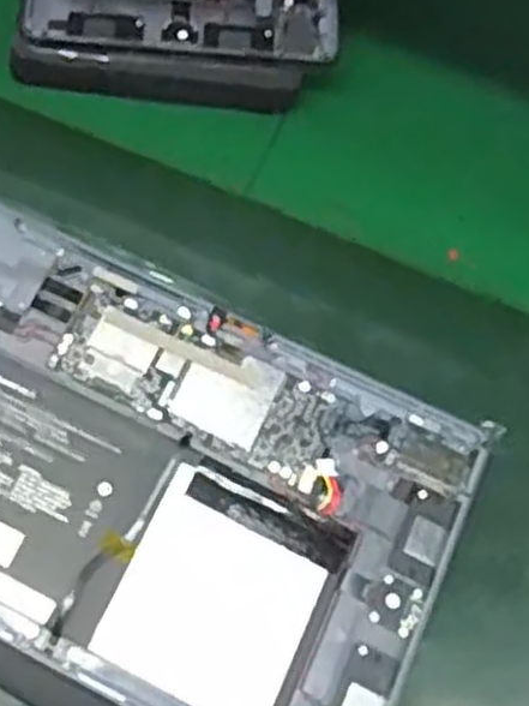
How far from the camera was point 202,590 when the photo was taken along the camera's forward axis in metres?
0.375

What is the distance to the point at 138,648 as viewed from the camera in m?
0.361

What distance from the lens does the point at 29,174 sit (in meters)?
0.459

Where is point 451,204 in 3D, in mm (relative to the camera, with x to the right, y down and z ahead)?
(96, -79, 509)

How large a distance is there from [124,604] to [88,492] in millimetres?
47

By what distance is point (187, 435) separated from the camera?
1.298 ft

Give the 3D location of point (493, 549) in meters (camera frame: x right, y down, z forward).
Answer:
(0.097, 0.085, 0.429)

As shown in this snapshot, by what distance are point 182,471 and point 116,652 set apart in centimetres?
7.7

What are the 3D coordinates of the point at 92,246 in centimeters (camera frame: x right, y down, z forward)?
(-7.9, -4.9, 41.7)

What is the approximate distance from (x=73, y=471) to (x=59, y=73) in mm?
224

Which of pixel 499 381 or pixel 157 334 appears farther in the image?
pixel 499 381

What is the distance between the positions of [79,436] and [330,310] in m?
0.143

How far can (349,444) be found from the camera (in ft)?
1.330

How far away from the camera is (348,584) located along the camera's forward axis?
0.386 meters

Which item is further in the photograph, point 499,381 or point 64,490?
point 499,381

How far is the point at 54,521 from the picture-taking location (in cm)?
37.3

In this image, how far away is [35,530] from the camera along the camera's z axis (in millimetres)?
371

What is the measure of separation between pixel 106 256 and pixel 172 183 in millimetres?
76

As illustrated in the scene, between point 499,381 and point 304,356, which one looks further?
point 499,381

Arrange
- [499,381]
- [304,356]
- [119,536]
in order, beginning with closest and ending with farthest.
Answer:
[119,536] → [304,356] → [499,381]

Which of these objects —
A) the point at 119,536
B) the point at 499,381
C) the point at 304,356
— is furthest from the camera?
the point at 499,381

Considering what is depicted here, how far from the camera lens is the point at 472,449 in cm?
41.5

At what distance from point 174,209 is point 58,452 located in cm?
14.9
